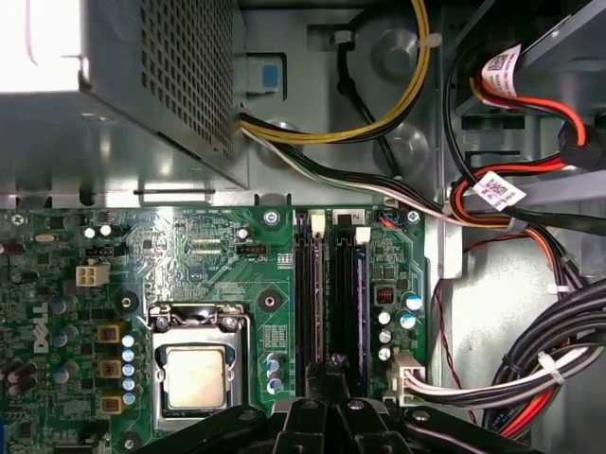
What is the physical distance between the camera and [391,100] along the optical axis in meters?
0.202

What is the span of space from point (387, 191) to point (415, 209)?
0.017m

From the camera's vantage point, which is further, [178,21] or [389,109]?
[389,109]

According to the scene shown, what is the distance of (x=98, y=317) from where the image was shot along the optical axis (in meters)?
0.193

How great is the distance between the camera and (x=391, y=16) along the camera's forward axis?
20.0 centimetres

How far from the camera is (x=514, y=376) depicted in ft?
0.485

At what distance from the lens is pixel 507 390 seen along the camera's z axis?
0.142m

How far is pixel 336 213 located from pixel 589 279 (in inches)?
4.35

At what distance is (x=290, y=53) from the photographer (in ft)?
0.665

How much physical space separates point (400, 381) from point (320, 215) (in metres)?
0.085

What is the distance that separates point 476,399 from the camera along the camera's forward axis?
0.483 feet

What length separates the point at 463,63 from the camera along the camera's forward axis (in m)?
0.161

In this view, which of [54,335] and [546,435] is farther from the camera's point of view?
[546,435]

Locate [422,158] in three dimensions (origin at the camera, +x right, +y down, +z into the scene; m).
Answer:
(0.065, -0.040, 0.201)

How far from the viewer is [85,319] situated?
0.194 meters

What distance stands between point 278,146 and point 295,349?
0.331ft

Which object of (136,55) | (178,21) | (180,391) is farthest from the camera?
(180,391)

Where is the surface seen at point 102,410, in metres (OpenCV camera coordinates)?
(-0.100, 0.090, 0.187)

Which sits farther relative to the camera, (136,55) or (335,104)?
(335,104)

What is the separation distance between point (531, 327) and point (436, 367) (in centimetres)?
6.6

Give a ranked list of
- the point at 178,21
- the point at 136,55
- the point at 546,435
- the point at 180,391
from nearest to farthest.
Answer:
the point at 136,55
the point at 178,21
the point at 180,391
the point at 546,435

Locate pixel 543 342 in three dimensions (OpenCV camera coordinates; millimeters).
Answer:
(94, 43, 144)

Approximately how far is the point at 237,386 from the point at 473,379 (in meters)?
0.130
